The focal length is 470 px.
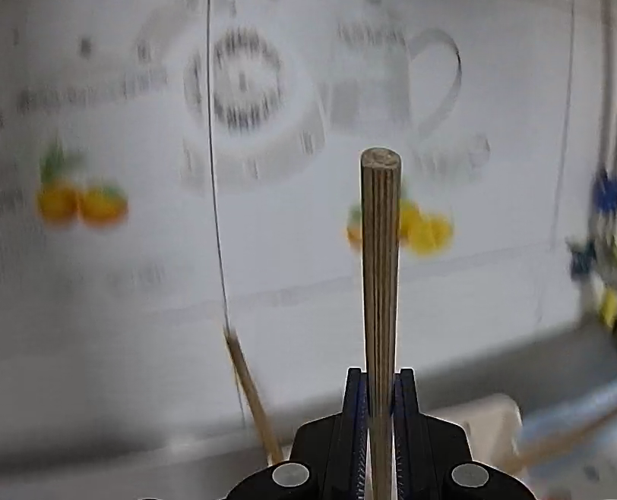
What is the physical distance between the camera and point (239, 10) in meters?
0.281

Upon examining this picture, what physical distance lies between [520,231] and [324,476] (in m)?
0.402

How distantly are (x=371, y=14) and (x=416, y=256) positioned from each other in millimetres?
203

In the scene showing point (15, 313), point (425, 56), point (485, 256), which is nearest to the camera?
point (15, 313)

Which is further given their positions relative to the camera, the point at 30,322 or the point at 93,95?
the point at 30,322

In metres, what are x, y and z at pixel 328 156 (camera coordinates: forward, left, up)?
(0.337, -0.014, 0.068)

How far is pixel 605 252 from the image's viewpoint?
0.426m

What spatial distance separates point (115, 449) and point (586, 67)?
564mm

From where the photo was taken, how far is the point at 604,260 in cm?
42.6

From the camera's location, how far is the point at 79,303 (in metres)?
0.312

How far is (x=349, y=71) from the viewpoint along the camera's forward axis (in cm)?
31.9

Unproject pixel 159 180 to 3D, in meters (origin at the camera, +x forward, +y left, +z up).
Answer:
(0.305, 0.102, 0.047)

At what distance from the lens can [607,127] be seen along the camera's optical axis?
41.5 cm

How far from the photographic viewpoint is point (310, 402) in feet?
1.334

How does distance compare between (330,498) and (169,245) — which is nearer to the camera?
(330,498)

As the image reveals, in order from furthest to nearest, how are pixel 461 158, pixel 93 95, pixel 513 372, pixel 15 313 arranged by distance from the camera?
pixel 513 372 → pixel 461 158 → pixel 15 313 → pixel 93 95

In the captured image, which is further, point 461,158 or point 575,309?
point 575,309

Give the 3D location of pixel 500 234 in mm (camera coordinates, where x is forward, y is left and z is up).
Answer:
(414, -179, 16)

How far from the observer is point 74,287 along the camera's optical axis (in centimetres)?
30.7

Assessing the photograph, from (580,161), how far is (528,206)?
85 millimetres

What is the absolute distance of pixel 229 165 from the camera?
31.7cm

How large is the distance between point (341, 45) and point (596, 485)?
49.2cm

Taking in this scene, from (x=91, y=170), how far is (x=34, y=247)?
0.069 m
